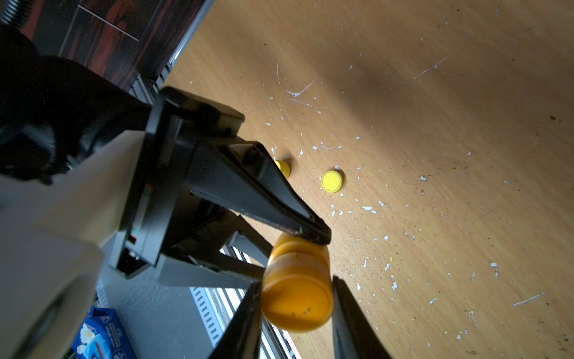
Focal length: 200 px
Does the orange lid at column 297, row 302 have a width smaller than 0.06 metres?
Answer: yes
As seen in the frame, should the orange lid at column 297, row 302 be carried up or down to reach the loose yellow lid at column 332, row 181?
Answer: up
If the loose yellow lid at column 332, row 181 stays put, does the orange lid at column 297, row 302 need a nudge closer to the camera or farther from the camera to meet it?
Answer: farther
